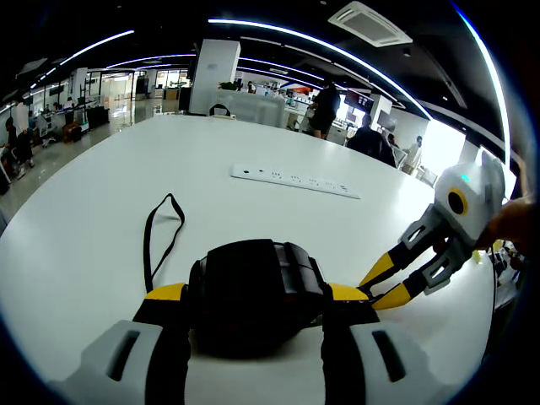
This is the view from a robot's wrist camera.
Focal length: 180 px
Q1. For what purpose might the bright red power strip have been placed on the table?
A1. The power strip is white, not red.

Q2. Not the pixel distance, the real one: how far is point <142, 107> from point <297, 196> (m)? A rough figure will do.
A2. approx. 5.95m

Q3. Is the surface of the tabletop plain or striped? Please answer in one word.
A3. Plain

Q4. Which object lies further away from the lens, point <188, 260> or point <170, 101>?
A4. point <170, 101>

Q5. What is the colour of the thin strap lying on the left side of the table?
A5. The thin strap is black.

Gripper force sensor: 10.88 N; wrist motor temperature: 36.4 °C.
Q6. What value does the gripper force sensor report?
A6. The gripper force sensor reports 10.88 N.

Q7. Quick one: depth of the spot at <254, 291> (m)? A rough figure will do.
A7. approx. 0.07m

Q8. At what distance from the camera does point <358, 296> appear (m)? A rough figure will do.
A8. approx. 0.08m

